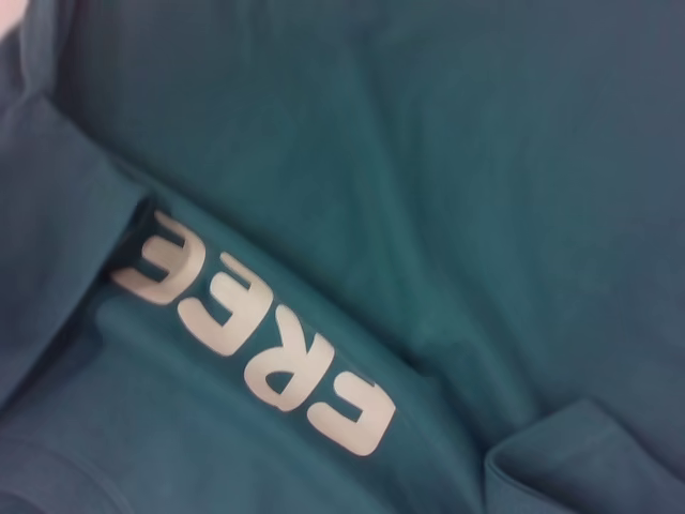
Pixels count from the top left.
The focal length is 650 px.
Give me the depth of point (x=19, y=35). 14.1 in
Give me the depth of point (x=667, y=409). 11.7 in
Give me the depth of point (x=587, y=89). 13.8 in
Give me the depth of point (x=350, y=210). 13.0 in
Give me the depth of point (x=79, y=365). 12.2 in
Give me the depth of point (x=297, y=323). 12.3 in
